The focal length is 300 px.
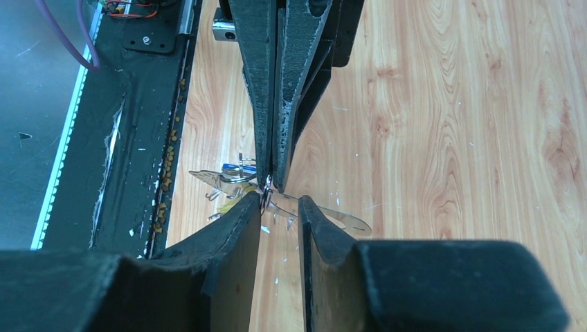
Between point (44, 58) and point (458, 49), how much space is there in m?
0.601

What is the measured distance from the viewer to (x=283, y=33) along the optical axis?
11.5 centimetres

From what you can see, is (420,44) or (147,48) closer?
(147,48)

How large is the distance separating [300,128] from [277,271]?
25.7 centimetres

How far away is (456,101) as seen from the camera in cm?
44.3

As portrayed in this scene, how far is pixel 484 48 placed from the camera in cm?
47.1

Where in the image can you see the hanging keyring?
[339,220]

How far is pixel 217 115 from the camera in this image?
403 millimetres

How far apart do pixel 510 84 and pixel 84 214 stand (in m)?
0.629

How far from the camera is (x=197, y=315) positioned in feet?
0.201

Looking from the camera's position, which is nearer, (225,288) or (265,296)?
(225,288)

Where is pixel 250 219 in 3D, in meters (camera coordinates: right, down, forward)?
(-0.016, 0.022, 0.119)

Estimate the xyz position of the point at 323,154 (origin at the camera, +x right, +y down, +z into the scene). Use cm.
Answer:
(4.5, -1.3, 40.4)

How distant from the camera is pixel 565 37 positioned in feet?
1.608

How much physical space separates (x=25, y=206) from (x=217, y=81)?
0.911 feet

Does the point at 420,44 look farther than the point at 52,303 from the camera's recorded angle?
Yes

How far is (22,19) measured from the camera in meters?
0.404

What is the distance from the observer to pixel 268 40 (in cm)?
11.5
